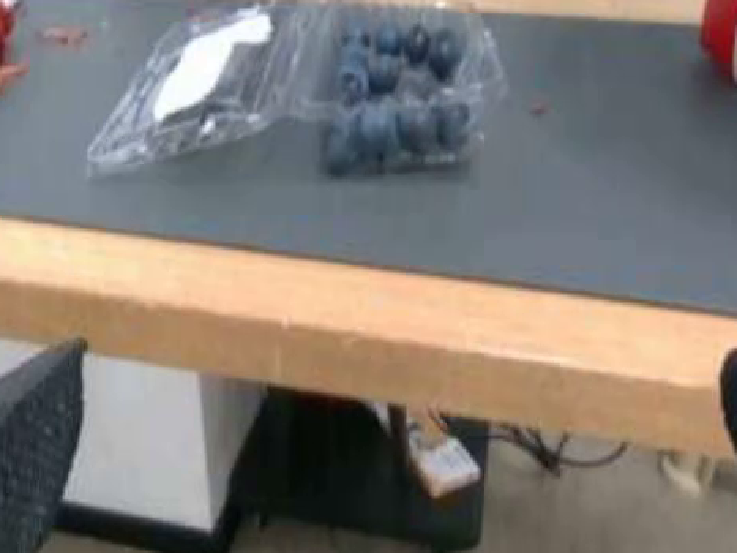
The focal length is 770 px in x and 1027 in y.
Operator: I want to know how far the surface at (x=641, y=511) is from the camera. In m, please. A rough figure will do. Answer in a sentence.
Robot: The camera is separated from the surface at (x=641, y=511) by 1.38 m.
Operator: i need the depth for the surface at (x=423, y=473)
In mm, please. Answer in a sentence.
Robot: The surface at (x=423, y=473) appears at a camera distance of 1294 mm.
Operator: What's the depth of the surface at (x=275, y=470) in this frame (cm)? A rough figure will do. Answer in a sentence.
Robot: The camera sees the surface at (x=275, y=470) at a depth of 134 cm.
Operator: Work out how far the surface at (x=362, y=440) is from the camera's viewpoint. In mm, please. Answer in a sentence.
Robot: The distance from the camera to the surface at (x=362, y=440) is 1397 mm.
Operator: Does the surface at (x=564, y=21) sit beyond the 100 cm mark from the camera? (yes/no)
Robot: No
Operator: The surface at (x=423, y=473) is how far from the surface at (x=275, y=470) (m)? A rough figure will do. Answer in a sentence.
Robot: Measured point to point, the surface at (x=275, y=470) and the surface at (x=423, y=473) are 0.26 m apart.
